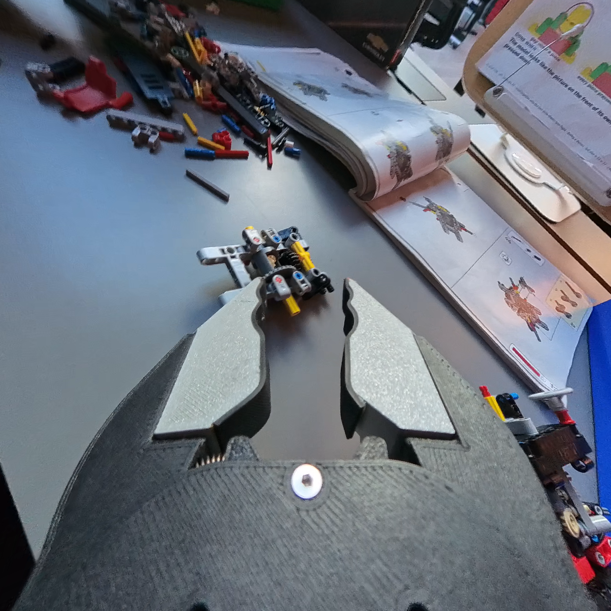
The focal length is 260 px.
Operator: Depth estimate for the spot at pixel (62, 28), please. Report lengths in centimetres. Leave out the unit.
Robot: 23.3
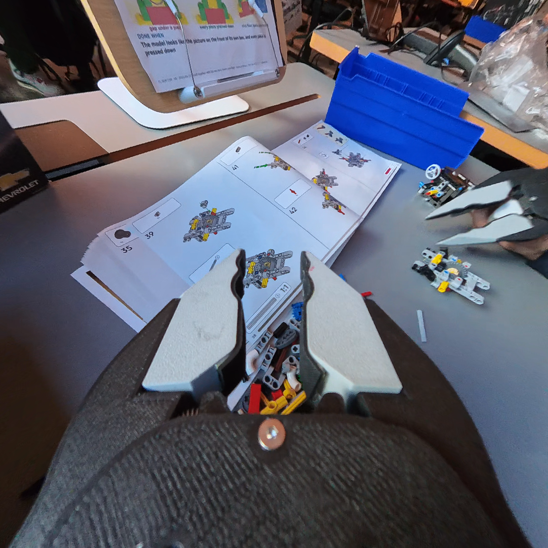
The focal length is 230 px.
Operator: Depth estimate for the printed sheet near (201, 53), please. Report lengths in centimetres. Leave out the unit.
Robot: 30.1
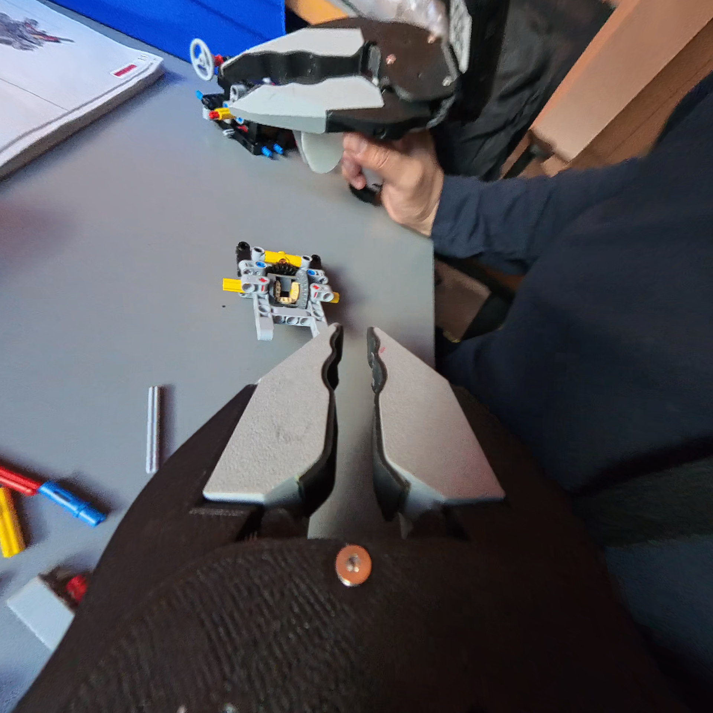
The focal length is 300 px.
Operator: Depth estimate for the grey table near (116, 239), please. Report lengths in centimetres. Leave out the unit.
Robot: 17.7
